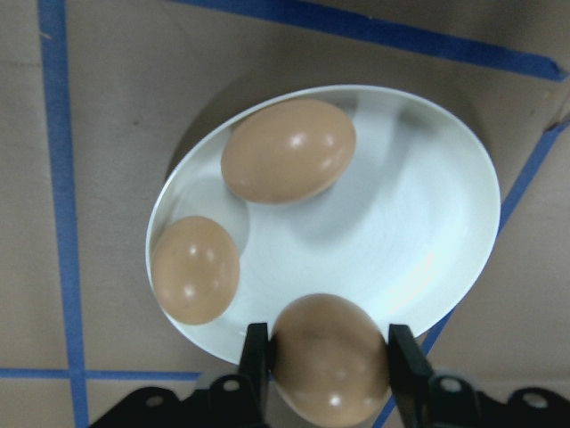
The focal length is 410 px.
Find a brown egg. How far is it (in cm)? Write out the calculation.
Location: (331, 356)
Endpoints: (275, 360), (386, 360)
Span in the image = 386 - 275 = 111 px
Real span: about 3.8 cm
Depth = focal length * real span / span in the image = 410 * 3.8 / 111 = 14.0 cm
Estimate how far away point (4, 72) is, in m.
0.164
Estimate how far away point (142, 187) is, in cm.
20.0
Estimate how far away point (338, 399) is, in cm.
13.0
